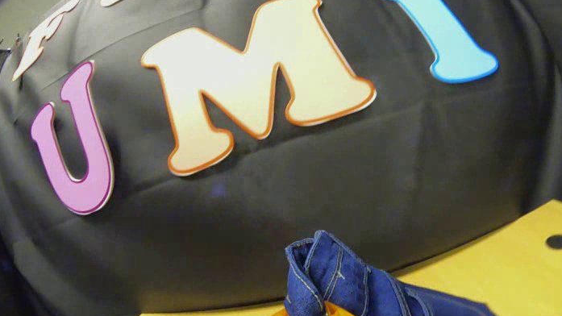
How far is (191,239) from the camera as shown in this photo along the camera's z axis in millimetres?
446

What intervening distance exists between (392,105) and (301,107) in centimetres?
14.2

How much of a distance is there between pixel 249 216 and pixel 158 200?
17.2cm

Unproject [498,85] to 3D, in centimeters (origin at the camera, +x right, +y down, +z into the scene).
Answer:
(40.7, -18.1, 34.8)

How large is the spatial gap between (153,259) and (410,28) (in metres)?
0.707

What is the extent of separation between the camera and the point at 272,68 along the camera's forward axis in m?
0.374

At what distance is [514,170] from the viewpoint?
0.388 meters

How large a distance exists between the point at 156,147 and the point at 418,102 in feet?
1.440

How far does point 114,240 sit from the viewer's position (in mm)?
455

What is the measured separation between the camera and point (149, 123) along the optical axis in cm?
40.2

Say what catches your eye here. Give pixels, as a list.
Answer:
- waist [329,273]

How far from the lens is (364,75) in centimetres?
36.5

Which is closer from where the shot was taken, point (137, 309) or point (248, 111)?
point (248, 111)

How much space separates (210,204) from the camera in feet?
1.389

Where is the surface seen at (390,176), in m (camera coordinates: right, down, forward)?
(0.180, 0.032, 0.396)

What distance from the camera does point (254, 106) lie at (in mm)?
385
